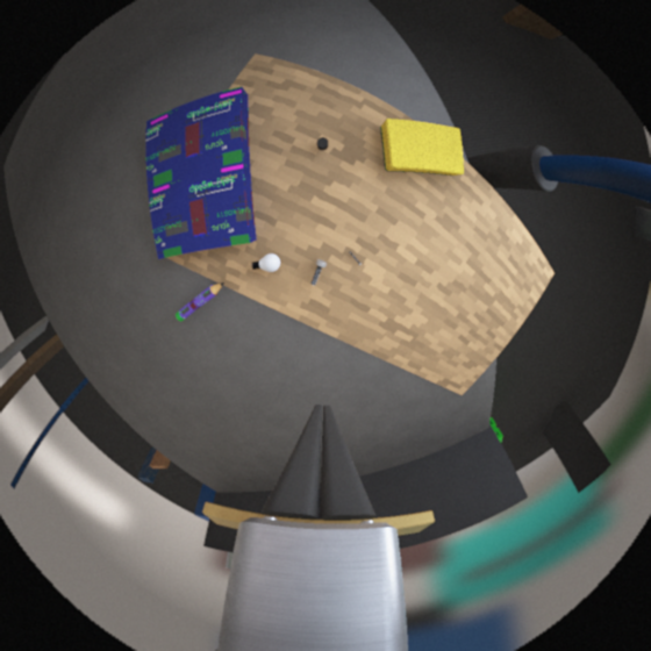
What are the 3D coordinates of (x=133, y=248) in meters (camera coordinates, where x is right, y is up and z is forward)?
(-0.343, 0.138, 0.302)

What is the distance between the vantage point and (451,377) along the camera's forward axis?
447 millimetres

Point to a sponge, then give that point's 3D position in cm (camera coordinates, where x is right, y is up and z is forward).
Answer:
(421, 148), at (12.3, 22.8, 22.2)

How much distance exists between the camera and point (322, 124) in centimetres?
23.4

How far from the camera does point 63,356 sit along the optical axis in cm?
120.7

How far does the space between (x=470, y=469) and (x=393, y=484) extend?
0.239 meters

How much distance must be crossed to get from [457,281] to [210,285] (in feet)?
1.320

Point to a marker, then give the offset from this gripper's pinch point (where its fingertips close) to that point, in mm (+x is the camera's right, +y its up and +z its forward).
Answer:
(198, 301), offset (-202, 90, 198)

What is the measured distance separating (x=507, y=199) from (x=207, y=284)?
1.287 metres

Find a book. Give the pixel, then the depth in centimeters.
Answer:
[200,174], 23.3 centimeters

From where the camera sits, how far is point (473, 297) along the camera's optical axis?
1.177ft

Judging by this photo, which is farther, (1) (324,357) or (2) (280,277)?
(1) (324,357)

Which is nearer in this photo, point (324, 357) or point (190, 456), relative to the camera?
point (324, 357)

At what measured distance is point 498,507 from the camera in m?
0.361

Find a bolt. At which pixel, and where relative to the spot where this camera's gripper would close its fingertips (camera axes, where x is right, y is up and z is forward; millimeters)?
(317, 271), offset (-9, 129, 189)

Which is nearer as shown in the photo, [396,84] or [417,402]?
[396,84]

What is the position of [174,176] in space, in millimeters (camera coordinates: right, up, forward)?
(-207, 206, 229)

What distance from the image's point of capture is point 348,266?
335mm

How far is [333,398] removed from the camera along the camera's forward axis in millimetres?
465

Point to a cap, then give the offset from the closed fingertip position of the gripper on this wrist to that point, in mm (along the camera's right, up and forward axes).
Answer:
(322, 143), offset (-2, 283, 98)

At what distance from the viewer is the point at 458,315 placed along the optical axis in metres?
0.376

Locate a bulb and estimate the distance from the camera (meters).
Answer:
[266,263], 0.305 meters

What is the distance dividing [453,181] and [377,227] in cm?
14.7
